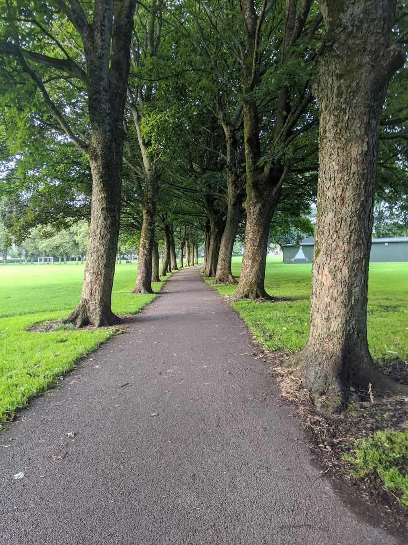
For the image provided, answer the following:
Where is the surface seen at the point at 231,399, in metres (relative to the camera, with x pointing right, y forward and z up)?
(0.32, 3.55, -1.47)

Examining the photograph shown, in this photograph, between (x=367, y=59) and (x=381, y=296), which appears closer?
(x=367, y=59)

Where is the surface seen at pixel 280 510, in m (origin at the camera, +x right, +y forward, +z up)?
(0.49, 1.96, -1.52)

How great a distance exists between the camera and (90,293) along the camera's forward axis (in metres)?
7.68

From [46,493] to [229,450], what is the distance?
4.55 feet

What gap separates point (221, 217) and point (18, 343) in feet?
59.9

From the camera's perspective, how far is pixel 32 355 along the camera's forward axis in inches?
203

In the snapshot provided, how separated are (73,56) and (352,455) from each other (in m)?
13.1

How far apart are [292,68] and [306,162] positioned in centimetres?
648

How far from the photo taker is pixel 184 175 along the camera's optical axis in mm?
18141

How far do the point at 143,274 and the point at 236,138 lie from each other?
772cm

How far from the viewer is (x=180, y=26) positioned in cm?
1126

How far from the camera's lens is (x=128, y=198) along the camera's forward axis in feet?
49.4

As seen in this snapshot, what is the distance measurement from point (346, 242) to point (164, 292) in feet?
39.1

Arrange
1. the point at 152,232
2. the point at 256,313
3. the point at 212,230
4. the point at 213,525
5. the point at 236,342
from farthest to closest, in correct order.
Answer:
the point at 212,230 → the point at 152,232 → the point at 256,313 → the point at 236,342 → the point at 213,525

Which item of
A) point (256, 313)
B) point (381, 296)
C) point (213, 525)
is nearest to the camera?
point (213, 525)

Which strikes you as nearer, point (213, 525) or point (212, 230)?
point (213, 525)

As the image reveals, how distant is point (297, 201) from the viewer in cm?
1844

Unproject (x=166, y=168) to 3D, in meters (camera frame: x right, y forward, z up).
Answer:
(-1.95, 16.09, 5.44)

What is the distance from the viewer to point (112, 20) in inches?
297

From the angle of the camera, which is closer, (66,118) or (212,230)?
(66,118)

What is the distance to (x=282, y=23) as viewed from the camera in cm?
1046

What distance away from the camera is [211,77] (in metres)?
12.1
